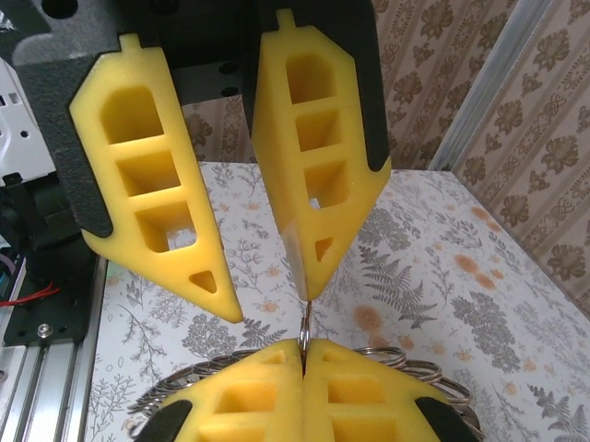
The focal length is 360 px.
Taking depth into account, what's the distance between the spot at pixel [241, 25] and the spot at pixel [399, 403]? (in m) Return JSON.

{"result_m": 0.097}

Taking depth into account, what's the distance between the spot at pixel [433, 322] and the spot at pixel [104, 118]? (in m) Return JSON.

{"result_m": 0.506}

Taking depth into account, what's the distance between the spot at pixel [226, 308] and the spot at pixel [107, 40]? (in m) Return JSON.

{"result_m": 0.062}

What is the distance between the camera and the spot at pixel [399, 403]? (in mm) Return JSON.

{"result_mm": 62}

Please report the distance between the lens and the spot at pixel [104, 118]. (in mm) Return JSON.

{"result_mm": 74}

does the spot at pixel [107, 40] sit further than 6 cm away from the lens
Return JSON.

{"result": true}

